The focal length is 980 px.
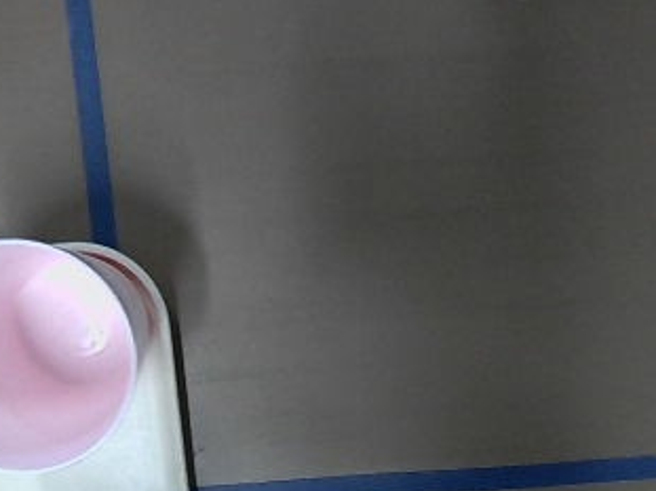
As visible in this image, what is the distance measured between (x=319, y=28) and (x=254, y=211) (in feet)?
0.24

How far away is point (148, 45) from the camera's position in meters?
0.37

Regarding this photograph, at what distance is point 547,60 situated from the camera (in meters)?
0.38

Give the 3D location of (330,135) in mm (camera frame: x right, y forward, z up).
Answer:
(1, 377, 42)

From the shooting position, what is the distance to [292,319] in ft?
1.25

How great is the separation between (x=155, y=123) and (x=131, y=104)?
0.01 metres

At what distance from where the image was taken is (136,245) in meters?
0.38

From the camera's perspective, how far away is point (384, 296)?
1.253ft

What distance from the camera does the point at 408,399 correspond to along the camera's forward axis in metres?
0.39

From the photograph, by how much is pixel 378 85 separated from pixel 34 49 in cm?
13.0

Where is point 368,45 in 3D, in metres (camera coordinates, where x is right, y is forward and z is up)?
(0.015, 0.376, 0.075)

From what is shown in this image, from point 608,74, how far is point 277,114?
0.13 meters

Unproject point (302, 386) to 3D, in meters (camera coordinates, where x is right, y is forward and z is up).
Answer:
(-0.010, 0.383, -0.056)

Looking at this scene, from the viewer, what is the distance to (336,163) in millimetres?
378

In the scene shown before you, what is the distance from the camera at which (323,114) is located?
377mm

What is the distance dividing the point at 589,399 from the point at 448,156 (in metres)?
0.11

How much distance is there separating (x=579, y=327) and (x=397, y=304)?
72 mm

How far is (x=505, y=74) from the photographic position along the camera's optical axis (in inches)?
14.86
